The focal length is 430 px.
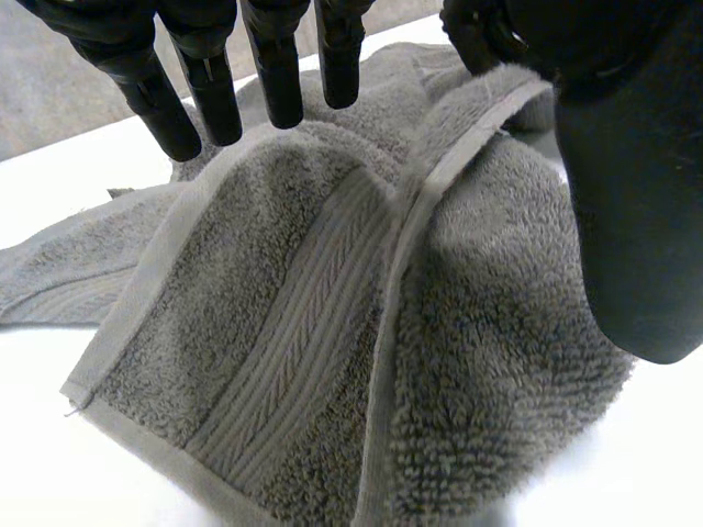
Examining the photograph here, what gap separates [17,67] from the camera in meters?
0.593

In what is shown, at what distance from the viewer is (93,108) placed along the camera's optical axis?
25.46 inches

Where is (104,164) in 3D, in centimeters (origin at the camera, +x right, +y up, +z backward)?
(-29.9, 12.4, -51.7)

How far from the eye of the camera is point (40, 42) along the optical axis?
58.7 centimetres

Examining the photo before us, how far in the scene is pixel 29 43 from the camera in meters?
0.585

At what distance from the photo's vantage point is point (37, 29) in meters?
0.581

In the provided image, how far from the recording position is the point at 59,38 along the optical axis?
1.946ft

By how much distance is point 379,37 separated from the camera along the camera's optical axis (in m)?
0.704

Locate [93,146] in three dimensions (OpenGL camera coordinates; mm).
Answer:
(-355, 166, -587)

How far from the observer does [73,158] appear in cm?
56.8

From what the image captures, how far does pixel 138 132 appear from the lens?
595 millimetres
